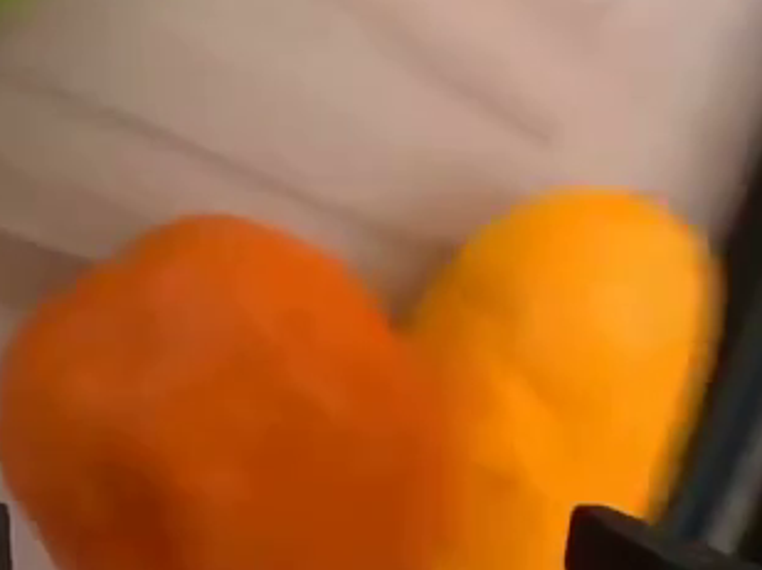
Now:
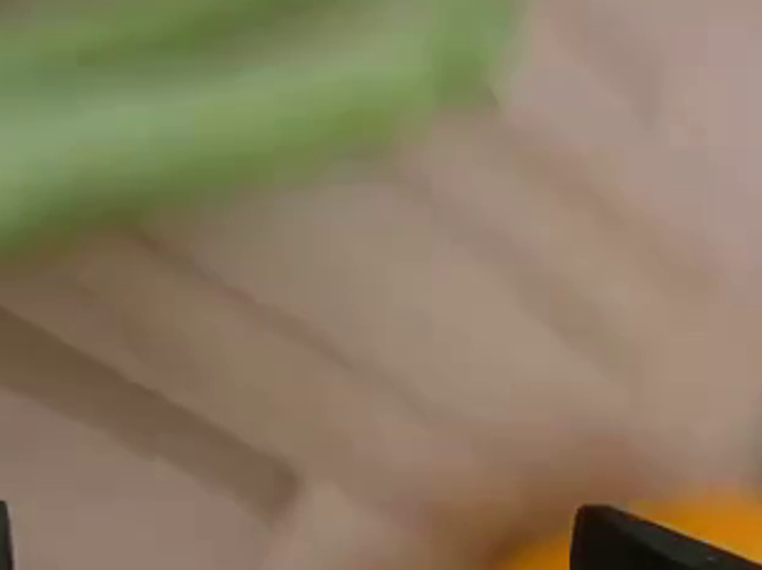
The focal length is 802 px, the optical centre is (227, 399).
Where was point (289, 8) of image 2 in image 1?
out of view
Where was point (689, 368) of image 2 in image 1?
[576, 118]
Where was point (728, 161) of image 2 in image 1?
out of view
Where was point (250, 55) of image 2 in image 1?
out of view
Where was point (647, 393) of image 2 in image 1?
[539, 152]
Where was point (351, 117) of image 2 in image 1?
out of view
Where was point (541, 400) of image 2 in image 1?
[434, 180]
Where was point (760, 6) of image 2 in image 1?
out of view
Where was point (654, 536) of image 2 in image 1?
on the gripper
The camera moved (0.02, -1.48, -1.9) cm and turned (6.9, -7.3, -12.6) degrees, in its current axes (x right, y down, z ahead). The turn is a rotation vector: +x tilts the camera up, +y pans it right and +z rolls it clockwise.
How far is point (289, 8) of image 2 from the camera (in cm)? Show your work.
In image 1: out of view, so can't triangulate
Depth by eye ≈ 16.3 cm
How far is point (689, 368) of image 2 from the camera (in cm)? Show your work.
In image 1: (576, 118)
Lens distortion: small
Corrected for the turn = (576, 118) rotated by (-6.9, 7.3, 12.6) degrees = (738, 303)
Disparity in y = 303 - 368 = -65 px
Pixels from centre = 303 - 399 = -96 px
Depth = (focal length · move down - pixels from centre · move ahead) / disparity = (802 · (-1.48) - (-96) · (-1.9)) / (-65) = (-1186.96 - 182.4) / (-65) = -1369.36 / (-65) = 21.1 cm
